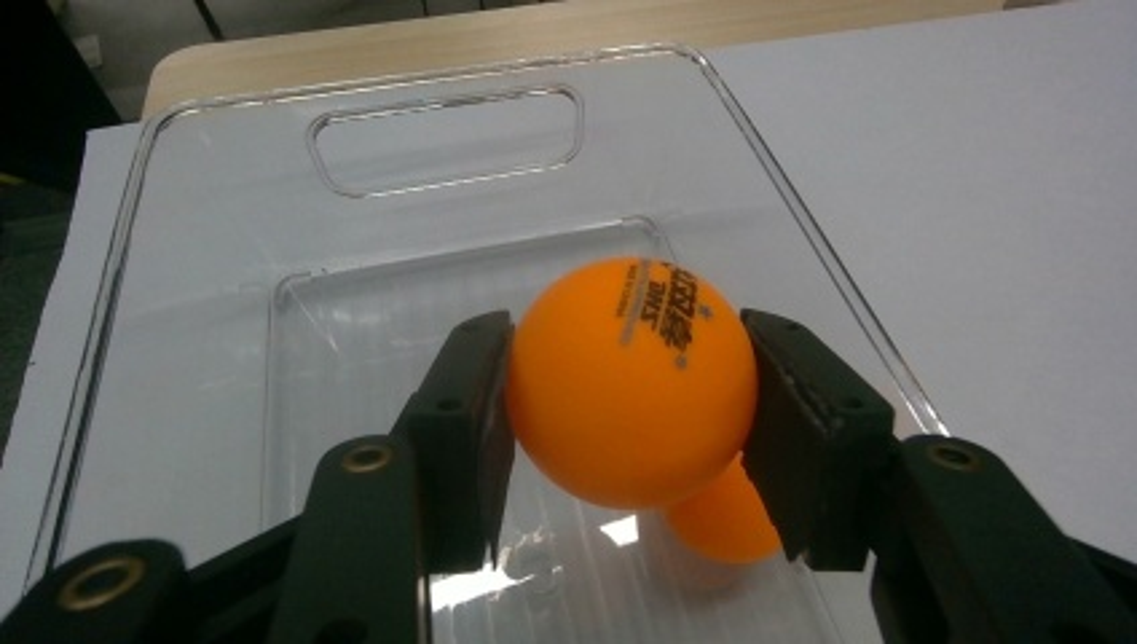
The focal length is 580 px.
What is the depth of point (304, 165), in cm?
18.8
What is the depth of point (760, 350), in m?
0.08
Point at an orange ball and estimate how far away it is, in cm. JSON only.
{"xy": [631, 382], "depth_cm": 7.1}
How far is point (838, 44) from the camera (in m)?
0.32
